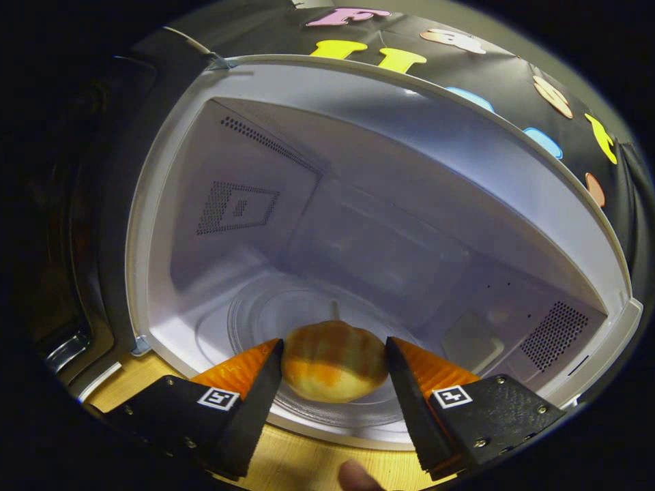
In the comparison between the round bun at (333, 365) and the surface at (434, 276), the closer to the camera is the round bun at (333, 365).
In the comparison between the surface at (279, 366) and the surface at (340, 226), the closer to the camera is the surface at (279, 366).
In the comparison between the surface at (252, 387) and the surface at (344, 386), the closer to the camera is the surface at (252, 387).
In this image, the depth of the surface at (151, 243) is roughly 0.102 meters.
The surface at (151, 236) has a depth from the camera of 0.100 meters.
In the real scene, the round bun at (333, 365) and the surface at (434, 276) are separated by 0.262 meters, point to point.
